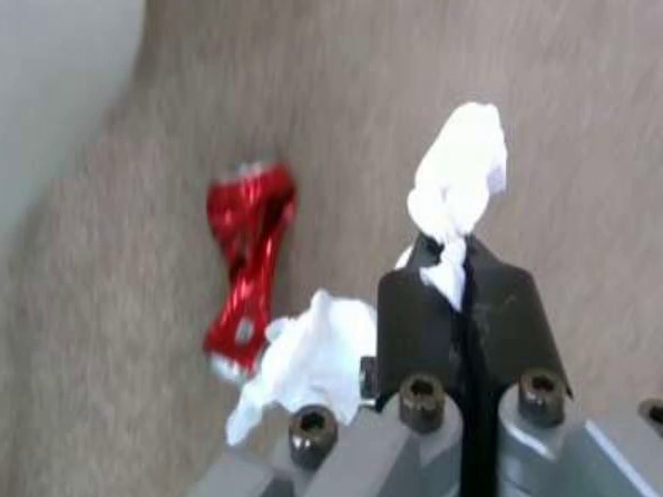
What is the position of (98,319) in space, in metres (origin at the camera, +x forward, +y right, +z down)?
(0.470, -0.188, 0.044)

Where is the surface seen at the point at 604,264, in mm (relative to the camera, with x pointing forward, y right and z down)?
(334, 176, 8)

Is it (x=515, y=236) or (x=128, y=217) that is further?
(x=128, y=217)

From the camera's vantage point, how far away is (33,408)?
49.5 cm

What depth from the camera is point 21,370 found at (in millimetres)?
499

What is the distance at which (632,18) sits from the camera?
326mm

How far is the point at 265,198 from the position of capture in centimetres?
37.7

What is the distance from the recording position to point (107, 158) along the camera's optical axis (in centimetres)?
46.4

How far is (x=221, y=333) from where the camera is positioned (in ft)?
1.25

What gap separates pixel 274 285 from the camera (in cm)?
41.4

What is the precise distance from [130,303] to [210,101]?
13.9 cm

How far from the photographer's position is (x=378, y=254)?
0.39 metres

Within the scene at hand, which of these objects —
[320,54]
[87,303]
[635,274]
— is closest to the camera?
[635,274]

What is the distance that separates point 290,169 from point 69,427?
256 millimetres

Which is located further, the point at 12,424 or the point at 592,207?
the point at 12,424

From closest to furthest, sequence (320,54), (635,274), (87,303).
(635,274), (320,54), (87,303)

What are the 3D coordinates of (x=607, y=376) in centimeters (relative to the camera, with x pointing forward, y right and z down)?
(33.3, 17.8, 6.2)

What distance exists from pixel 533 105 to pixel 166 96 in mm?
277

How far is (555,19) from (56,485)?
48.3cm

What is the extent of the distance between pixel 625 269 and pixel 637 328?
0.096 feet

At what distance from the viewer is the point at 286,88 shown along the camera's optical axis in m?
0.41

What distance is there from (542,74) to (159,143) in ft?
0.95

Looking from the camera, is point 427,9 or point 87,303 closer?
point 427,9
